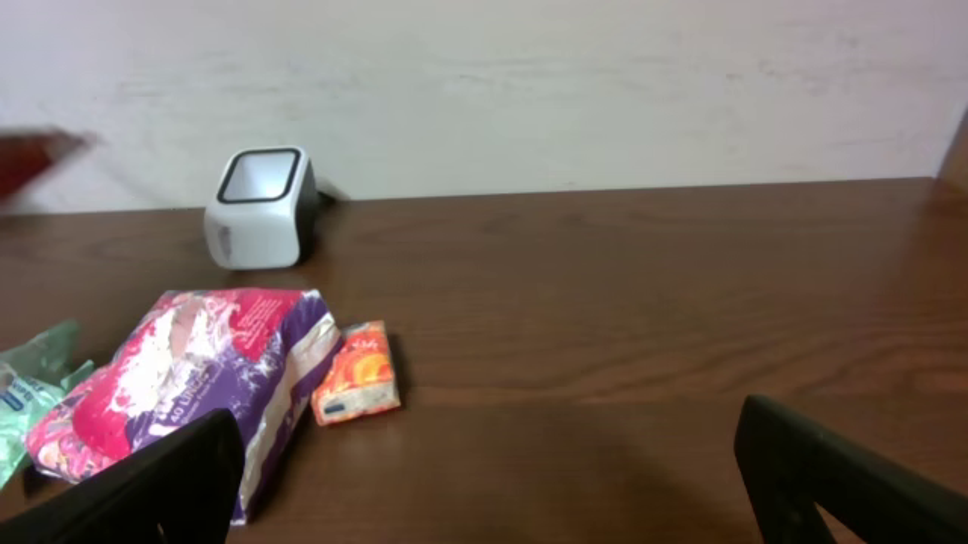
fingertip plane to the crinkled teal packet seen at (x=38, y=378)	18 centimeters
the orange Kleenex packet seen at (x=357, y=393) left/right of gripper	left
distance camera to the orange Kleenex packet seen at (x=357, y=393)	30 centimeters
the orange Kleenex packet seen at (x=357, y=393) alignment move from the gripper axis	7 centimeters left, 12 centimeters down
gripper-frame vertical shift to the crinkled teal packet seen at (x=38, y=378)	12 centimeters down
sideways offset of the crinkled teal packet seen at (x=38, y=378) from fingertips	28 centimeters left
